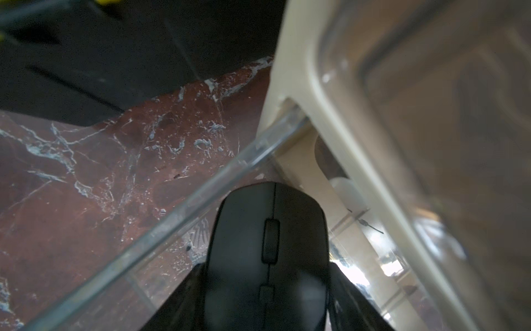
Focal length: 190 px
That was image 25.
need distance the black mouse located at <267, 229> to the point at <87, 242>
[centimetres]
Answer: 19.7 cm
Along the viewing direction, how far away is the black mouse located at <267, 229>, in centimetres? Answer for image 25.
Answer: 8.7 cm
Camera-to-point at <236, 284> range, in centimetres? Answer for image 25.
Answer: 7.9 cm
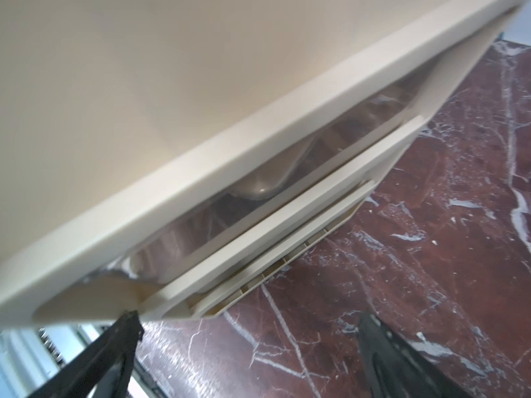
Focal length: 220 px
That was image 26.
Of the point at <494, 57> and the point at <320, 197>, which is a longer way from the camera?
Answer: the point at <494, 57>
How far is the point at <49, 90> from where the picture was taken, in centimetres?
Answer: 3.6 cm
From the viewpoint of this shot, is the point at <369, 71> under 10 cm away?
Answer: yep
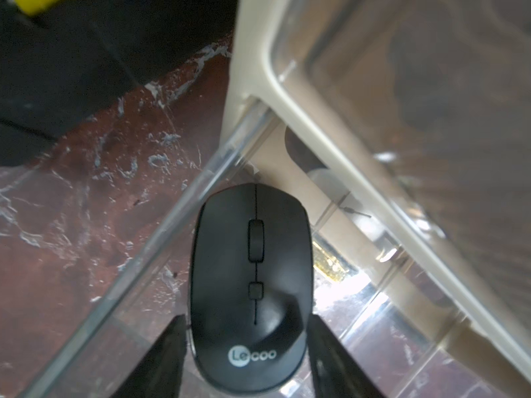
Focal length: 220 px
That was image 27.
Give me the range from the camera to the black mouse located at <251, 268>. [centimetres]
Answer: 9.7 cm
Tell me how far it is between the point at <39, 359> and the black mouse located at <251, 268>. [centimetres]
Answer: 22.3 cm
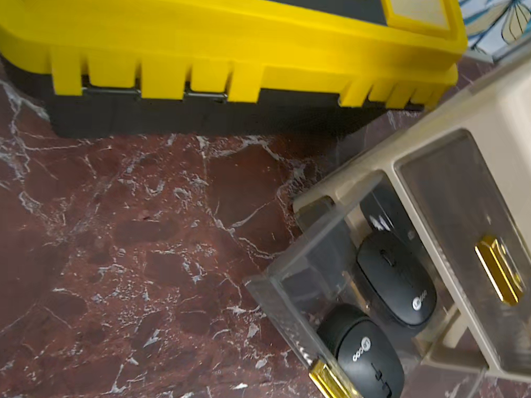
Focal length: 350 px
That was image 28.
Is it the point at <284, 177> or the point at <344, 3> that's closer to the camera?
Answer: the point at <344, 3>
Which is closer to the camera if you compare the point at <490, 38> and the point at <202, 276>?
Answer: the point at <202, 276>
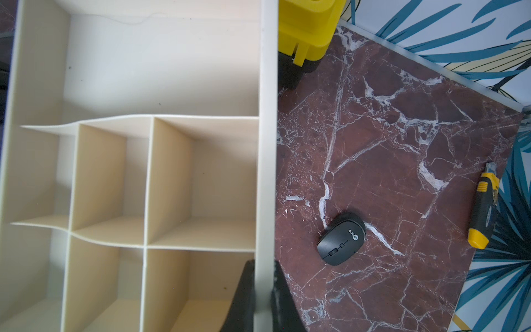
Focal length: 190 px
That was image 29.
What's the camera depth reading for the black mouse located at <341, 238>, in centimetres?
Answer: 33.6 cm
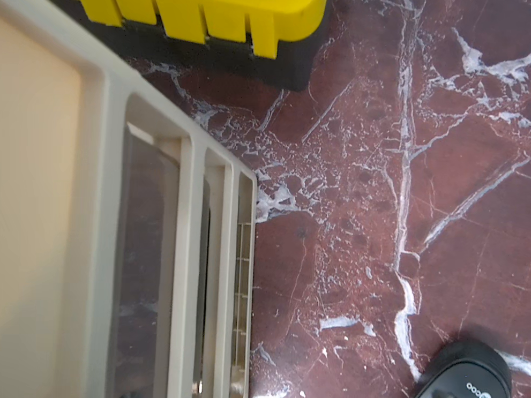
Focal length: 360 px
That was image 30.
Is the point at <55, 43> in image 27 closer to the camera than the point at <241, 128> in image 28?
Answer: yep
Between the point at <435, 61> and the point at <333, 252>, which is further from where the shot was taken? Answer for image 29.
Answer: the point at <435, 61>
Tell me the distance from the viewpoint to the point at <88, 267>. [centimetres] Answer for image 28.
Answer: 31.2 cm
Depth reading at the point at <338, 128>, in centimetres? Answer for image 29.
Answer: 37.3 cm
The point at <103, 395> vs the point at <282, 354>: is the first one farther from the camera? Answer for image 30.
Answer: nope
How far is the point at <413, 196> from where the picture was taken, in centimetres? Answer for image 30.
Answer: 31.7 cm
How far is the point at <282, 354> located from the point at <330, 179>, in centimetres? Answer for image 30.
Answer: 15.5 cm
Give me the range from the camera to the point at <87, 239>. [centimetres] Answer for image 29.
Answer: 9.4 cm
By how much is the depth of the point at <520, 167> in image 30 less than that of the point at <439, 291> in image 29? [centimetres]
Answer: 5.3 cm
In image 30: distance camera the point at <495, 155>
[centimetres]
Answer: 30.9 cm
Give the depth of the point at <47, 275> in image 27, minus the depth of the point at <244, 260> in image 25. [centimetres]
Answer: 8.9 cm
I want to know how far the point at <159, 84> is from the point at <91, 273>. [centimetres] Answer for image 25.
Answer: 18.0 cm
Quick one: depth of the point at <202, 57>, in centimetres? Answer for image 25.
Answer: 14.9 cm
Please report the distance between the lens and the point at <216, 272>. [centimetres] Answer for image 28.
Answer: 35.3 cm
